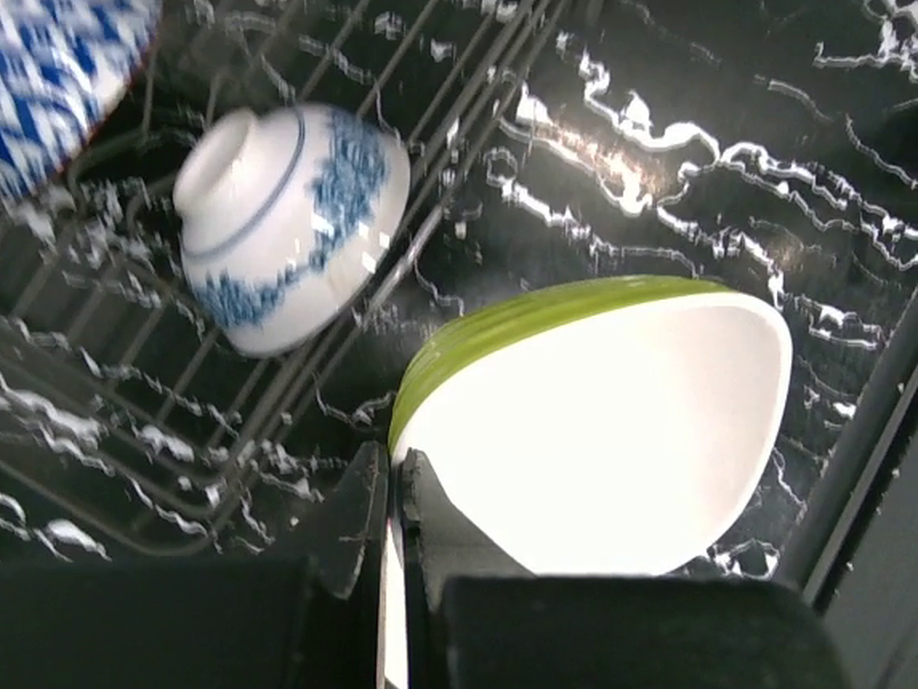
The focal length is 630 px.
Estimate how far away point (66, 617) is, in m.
0.032
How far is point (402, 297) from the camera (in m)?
0.350
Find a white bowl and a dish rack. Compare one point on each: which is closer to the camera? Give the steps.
White bowl: pixel (289, 196), depth ≈ 23.3 cm
Dish rack: pixel (15, 297), depth ≈ 33.6 cm
Comparison: 23.3 < 33.6
Closer: white bowl
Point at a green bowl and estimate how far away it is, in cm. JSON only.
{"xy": [503, 324], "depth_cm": 13.8}
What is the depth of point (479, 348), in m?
0.131
